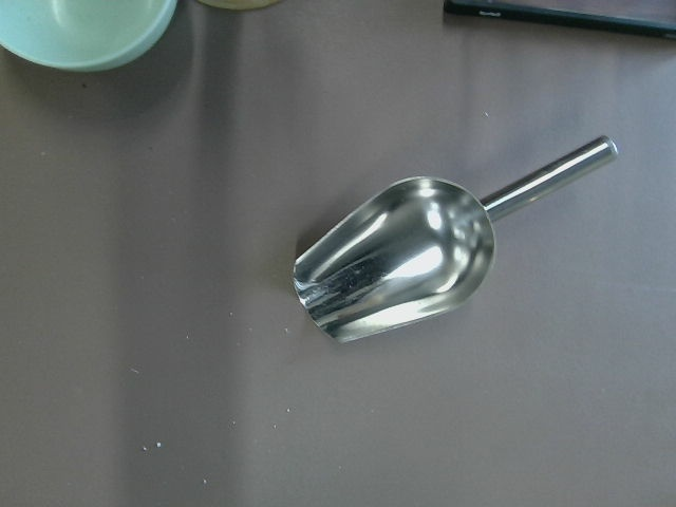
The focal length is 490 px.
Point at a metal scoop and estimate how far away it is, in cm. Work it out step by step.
Pixel: (405, 259)
Endpoints: (427, 177), (488, 270)
Size in pixels = sqrt((488 - 427)^2 + (270 - 177)^2) = 111 px
Physical size ≈ 7.8 cm
Distance = focal length * physical size / size in pixels = 490 * 7.8 / 111 = 34.4 cm
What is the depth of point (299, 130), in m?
0.370
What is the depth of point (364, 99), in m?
0.371
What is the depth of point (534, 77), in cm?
37.7
